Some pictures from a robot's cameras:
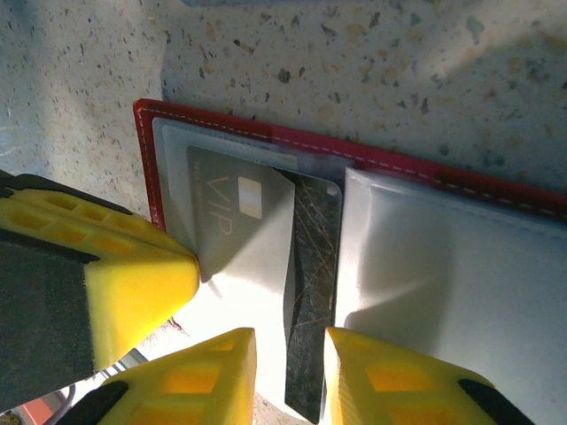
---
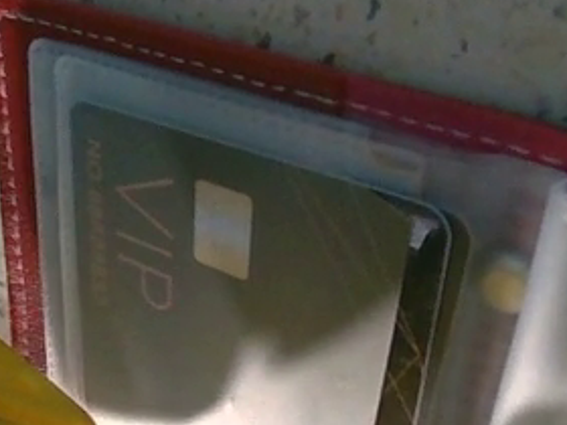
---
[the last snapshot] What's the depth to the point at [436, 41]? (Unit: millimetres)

82

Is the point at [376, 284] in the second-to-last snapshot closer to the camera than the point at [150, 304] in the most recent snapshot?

Yep

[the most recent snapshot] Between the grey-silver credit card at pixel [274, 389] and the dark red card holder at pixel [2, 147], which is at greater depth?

dark red card holder

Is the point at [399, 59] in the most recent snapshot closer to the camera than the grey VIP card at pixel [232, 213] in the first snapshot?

Yep

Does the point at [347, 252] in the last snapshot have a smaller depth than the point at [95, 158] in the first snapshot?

Yep

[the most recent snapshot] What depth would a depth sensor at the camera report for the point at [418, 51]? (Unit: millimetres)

83

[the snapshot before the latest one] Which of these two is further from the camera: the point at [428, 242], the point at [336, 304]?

point at [336, 304]

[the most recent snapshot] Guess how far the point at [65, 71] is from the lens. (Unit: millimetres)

103

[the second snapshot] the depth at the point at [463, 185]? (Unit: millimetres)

75

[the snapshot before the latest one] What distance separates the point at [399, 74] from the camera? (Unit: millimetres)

68

